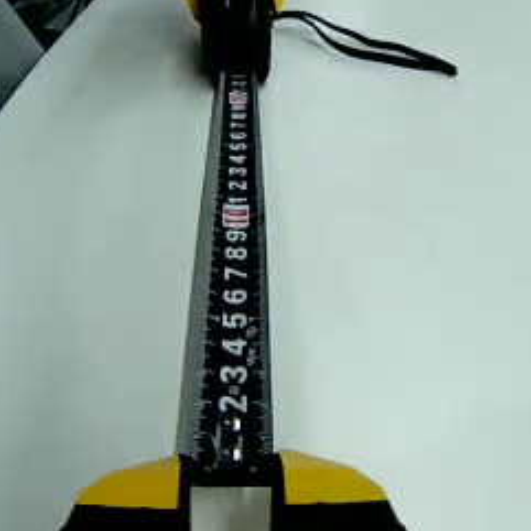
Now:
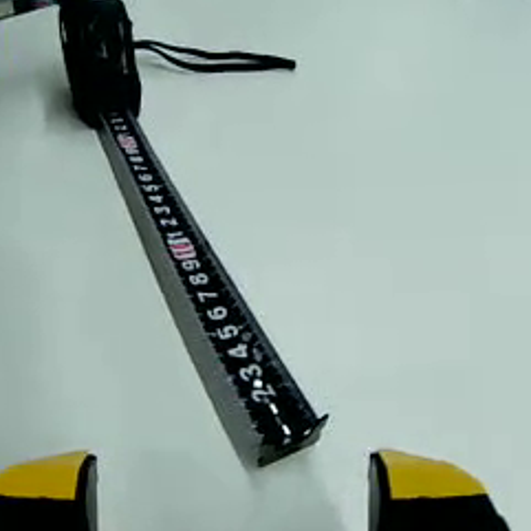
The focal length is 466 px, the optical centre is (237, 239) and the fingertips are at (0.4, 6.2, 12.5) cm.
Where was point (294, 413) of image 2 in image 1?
[253, 440]
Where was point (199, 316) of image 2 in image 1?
[210, 294]
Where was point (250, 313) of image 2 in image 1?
[266, 308]
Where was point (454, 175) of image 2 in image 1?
out of view
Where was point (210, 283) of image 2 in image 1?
[246, 260]
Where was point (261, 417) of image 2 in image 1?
[209, 430]
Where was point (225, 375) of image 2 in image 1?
[202, 368]
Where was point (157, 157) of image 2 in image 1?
[260, 118]
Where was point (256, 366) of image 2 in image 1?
[243, 370]
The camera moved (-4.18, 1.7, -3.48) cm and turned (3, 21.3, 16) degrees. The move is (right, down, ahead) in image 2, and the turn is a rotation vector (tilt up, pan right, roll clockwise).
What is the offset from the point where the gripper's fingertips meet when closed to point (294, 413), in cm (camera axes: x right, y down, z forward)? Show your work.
Match in image 1: (253, 440)
Lens distortion: noticeable, but triangulation still works here
With the camera's turn undone = (253, 440) rotated by (-3, -21.3, -16) degrees = (138, 489)
Parallax in x = 138 − 294 = -156 px
Pixels from centre = 138 − 237 = -99 px
Depth = (focal length × move right − pixels from centre × move ahead) / parallax = (466 × (-4.18) − (-99) × (-3.48)) / (-156) = (-1947.88 − 344.52) / (-156) = -2292.4 / (-156) = 14.7 cm
Right of the camera ≈ 1.9 cm
Down from the camera ≈ 5.8 cm
From the fingertips = (right, down, depth) − fingertips = (1.9, 5.8, 14.7) − (0.4, 6.2, 12.5) = (1.5, -0.4, 2.2) cm
If I closed now, would that point be between the fingertips? no
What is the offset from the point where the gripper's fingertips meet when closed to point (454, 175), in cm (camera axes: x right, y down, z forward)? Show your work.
Match in image 1: out of view, so can't triangulate
Depth by eye ≈ 27.5 cm
Right of the camera ≈ 14.0 cm
Down from the camera ≈ -4.2 cm
From the fingertips = (right, down, depth) − fingertips = (14.0, -4.2, 27.5) − (0.4, 6.2, 12.5) = (13.6, -10.4, 15.0) cm
If I closed now, would that point be between the fingertips? no
